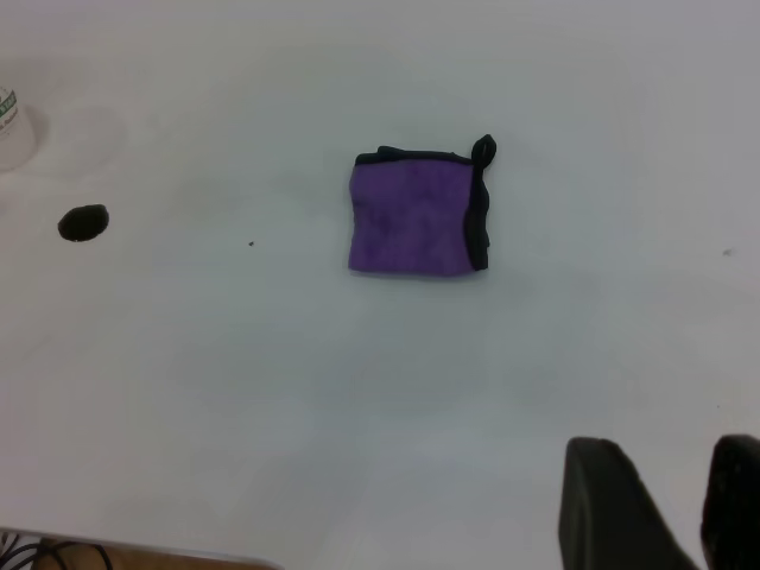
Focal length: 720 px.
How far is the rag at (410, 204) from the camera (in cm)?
58.9
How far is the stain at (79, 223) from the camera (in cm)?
60.7
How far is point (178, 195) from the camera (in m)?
0.63
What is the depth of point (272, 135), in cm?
65.7
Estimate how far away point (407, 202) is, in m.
0.59
